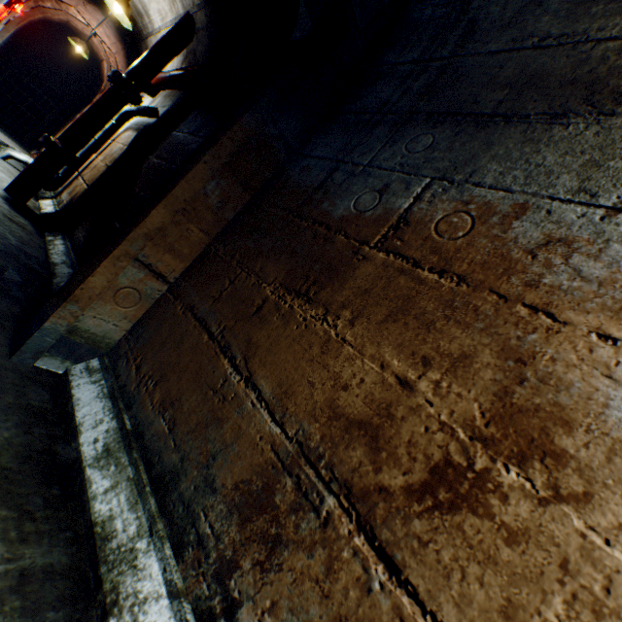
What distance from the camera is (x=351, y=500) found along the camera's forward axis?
725 mm

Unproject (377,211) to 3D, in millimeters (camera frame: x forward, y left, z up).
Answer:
(1163, -249, 373)

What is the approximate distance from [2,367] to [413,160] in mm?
1815

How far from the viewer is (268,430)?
0.92m

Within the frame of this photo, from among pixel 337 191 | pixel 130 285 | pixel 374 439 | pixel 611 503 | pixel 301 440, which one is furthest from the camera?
pixel 130 285

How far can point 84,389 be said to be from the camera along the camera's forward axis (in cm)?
137

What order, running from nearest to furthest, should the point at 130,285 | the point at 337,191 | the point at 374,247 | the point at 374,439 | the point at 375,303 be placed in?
the point at 374,439 < the point at 375,303 < the point at 374,247 < the point at 337,191 < the point at 130,285

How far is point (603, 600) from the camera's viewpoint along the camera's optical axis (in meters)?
0.49

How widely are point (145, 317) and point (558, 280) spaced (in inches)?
64.9

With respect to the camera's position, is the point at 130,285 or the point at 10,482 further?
the point at 130,285

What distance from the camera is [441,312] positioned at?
850 mm

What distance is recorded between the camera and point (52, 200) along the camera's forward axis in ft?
13.3

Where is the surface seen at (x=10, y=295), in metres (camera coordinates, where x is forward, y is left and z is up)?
(1.67, 1.61, 0.08)

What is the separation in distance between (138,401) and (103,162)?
12.8 ft

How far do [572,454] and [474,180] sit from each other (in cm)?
83

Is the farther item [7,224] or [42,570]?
[7,224]

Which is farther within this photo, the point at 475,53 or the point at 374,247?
the point at 475,53

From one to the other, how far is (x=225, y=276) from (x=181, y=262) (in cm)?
34

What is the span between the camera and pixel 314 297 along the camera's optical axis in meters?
1.09

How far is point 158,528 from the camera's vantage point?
0.90 m

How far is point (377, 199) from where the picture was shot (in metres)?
1.20

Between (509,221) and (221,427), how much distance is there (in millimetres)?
1073

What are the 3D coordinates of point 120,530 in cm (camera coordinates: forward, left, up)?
(91, 56, -64)
